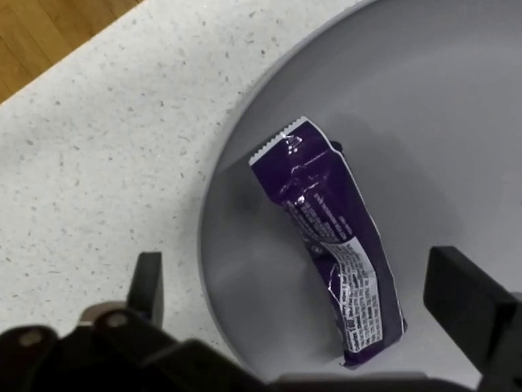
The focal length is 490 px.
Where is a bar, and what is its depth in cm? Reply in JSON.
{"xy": [333, 247], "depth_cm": 24.0}
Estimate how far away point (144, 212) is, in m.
0.268
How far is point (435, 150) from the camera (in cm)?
24.7
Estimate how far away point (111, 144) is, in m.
0.252
